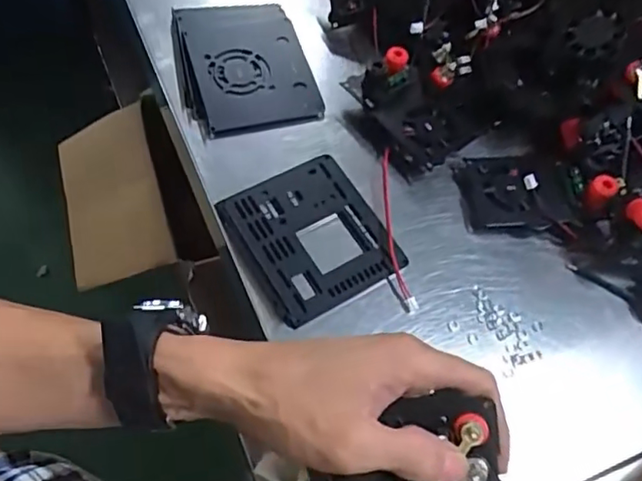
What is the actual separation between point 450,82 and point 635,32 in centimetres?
12.4

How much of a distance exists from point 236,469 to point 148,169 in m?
0.55

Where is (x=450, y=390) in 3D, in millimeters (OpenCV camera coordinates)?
(64, 76, 305)

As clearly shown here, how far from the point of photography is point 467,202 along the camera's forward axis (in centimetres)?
42.1

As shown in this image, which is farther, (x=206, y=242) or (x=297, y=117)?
(x=206, y=242)

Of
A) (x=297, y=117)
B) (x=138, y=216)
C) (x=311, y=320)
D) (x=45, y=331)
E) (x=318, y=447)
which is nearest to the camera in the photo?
(x=318, y=447)

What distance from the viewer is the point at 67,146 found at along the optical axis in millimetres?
987

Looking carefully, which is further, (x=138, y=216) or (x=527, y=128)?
(x=138, y=216)

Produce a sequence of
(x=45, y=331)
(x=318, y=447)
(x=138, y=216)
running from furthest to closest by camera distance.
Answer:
(x=138, y=216)
(x=45, y=331)
(x=318, y=447)

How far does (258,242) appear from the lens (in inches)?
15.05

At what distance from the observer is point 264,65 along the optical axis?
450 mm

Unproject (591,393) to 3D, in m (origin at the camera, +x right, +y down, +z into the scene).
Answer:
(0.162, 0.092, 0.375)

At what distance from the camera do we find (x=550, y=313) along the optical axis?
39.2 cm

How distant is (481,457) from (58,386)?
0.717 feet

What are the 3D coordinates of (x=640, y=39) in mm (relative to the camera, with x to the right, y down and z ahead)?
(218, -138, 434)

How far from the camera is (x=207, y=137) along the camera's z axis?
421 mm

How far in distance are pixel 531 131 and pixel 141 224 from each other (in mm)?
770

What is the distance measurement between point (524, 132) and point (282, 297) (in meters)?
0.21

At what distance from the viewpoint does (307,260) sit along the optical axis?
0.38 metres

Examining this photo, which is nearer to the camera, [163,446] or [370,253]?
[370,253]

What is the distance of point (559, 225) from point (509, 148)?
6.4 centimetres

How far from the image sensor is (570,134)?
429 mm

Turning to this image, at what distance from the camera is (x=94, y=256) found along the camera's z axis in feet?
3.55
